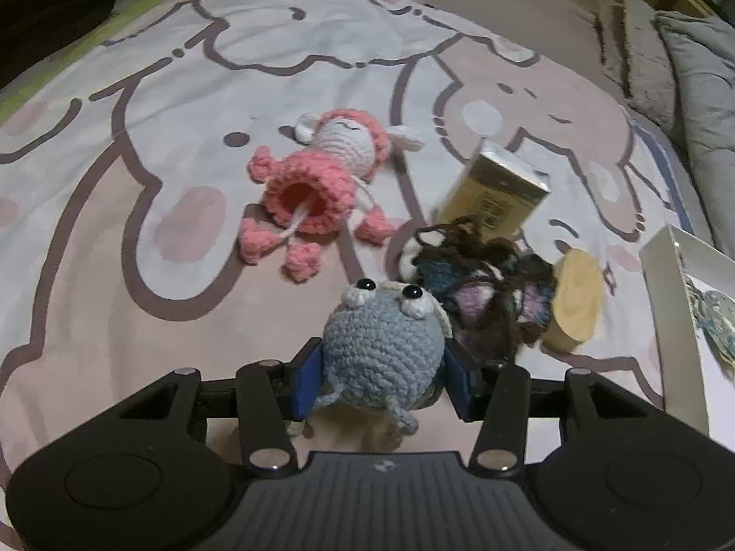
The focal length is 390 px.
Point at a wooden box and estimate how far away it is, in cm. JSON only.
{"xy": [578, 299], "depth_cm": 26.5}
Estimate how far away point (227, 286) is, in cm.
20.4
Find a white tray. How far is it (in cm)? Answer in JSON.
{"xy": [663, 288], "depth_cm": 30.2}
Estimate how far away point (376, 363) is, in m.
0.121
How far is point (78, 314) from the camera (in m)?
0.160
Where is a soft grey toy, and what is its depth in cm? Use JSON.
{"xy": [384, 357], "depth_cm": 12.2}
